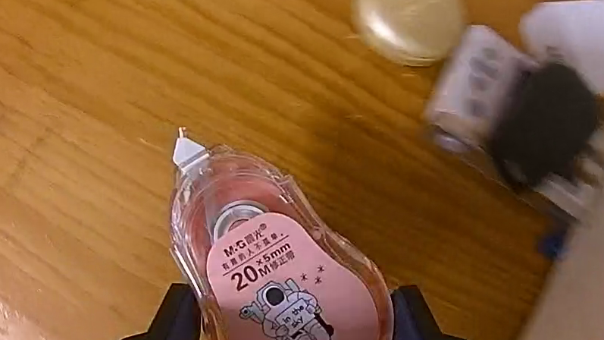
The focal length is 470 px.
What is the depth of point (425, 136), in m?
0.214
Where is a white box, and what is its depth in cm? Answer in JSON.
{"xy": [586, 42], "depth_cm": 20.4}
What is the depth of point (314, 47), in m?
0.213
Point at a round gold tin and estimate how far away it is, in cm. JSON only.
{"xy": [408, 12], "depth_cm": 20.8}
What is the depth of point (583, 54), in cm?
20.4
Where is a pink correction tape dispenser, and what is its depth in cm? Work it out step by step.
Position in the image: (283, 278)
Opposite edges: (203, 325), (318, 214)
Span in pixels = sqrt((318 - 203)^2 + (325 - 214)^2) = 160 px
True span: about 3.8 cm
Distance from the camera = focal length * true span / span in pixels = 470 * 3.8 / 160 = 11.2 cm
